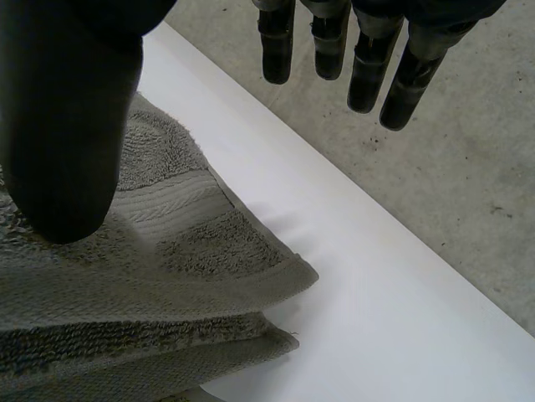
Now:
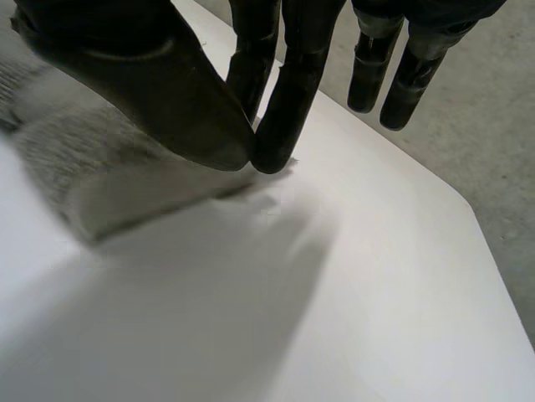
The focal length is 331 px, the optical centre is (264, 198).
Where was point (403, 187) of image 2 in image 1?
[514, 386]
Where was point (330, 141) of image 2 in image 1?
[411, 305]
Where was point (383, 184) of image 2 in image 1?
[489, 388]
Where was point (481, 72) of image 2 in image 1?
out of view
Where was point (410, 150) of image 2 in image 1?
[503, 303]
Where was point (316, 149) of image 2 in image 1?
[396, 329]
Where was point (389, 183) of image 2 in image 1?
[495, 383]
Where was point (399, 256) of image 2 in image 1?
out of view
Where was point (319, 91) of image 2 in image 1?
[389, 215]
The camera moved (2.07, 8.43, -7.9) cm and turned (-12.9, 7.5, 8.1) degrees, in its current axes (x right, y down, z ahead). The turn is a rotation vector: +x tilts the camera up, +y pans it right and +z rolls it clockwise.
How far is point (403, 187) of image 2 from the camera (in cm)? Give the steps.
Match in image 1: (514, 386)
Lens distortion: small
Without the rotation = (514, 386) rotated by (12.9, -7.5, -8.1) degrees = (451, 259)
Shift in y = 259 - 187 = 72 px
Pixels from centre = 259 - 198 = 61 px
Depth = (focal length * move down - pixels from centre * move ahead) / shift = (331 * 8.43 - 61 * (-7.9)) / 72 = (2790.33 - (-481.9)) / 72 = 3272.23 / 72 = 45.4 cm
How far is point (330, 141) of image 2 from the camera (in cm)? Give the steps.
Match in image 1: (411, 305)
Lens distortion: small
Without the rotation = (411, 305) rotated by (12.9, -7.5, -8.1) degrees = (365, 207)
Shift in y = 207 - 141 = 66 px
Pixels from centre = 207 - 198 = 9 px
Depth = (focal length * move down - pixels from centre * move ahead) / shift = (331 * 8.43 - 9 * (-7.9)) / 66 = (2790.33 - (-71.1)) / 66 = 2861.43 / 66 = 43.4 cm
